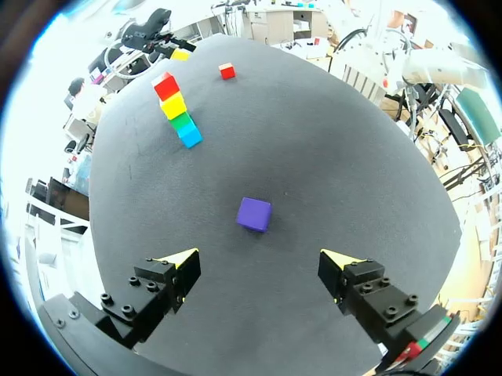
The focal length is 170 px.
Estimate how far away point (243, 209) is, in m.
0.176
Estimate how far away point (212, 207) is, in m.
0.212
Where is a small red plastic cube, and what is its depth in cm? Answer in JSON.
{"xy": [227, 70], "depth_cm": 29.9}
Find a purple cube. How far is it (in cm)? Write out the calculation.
Position in the image: (253, 215)
Opposite edges: (239, 210), (269, 218)
Apparent size = sqrt((269 - 239)^2 + (218 - 210)^2) = 31 px
Actual size: about 3.3 cm
Depth = focal length * actual size / apparent size = 170 * 3.3 / 31 = 18.1 cm
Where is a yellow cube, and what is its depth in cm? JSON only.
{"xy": [173, 106], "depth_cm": 18.5}
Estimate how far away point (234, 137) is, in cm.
24.9
